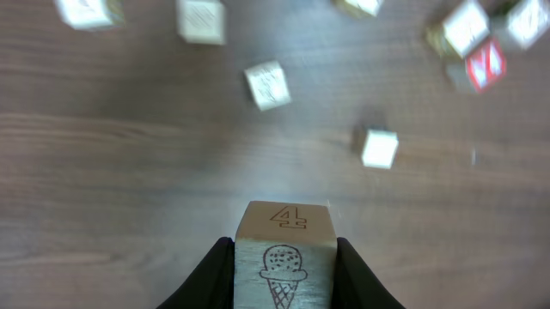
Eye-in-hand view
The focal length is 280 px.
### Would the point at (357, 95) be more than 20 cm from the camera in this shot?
yes

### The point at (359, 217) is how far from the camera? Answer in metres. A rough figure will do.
approx. 0.33 m

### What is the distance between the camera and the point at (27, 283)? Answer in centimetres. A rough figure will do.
approx. 33 cm

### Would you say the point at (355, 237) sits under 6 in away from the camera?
no

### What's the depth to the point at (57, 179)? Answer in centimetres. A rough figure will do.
approx. 28 cm

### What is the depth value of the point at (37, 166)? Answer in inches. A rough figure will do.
approx. 11 in

